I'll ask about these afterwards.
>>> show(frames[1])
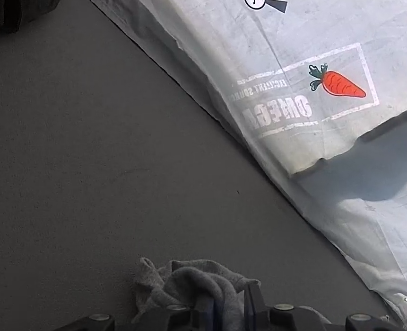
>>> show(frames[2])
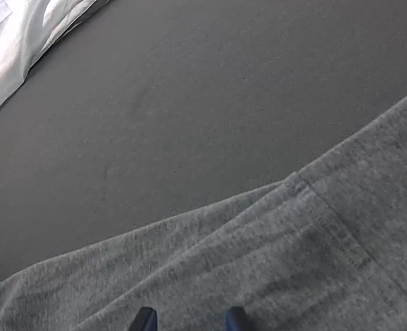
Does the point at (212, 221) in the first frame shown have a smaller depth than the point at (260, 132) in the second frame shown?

No.

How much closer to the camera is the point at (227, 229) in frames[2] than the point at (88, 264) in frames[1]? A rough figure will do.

4 cm.

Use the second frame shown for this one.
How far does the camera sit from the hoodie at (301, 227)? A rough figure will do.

17 cm.

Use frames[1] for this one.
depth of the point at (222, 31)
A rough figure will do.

41 cm.

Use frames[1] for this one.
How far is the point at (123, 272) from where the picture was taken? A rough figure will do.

24 cm.

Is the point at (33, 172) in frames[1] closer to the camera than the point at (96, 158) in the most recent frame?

Yes.

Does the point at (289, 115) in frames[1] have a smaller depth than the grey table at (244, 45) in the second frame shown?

No.

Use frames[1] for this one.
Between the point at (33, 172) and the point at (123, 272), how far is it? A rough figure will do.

10 cm.

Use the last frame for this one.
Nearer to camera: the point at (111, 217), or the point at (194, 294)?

The point at (194, 294).

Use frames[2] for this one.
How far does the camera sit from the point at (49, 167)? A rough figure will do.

29 cm.

